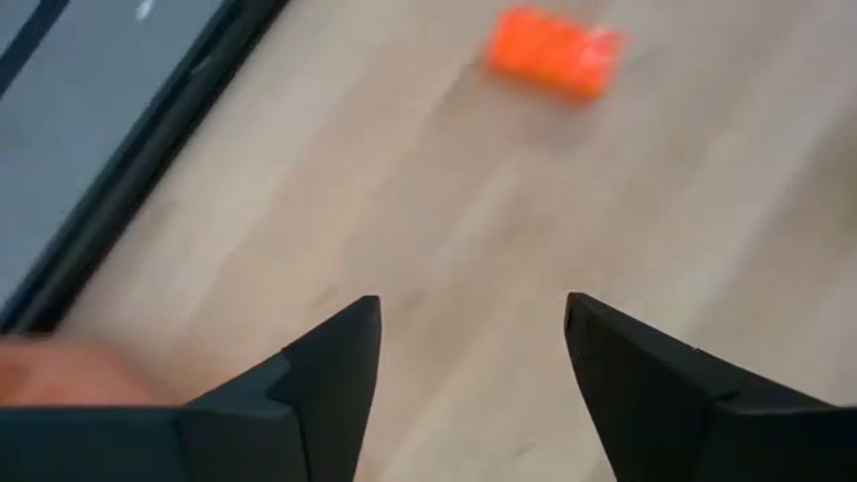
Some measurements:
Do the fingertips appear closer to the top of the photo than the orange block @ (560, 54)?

No

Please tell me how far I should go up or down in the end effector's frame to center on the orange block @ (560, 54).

Up: 0.073 m

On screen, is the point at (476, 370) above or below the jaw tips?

Below

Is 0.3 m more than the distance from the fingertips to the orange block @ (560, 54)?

Yes

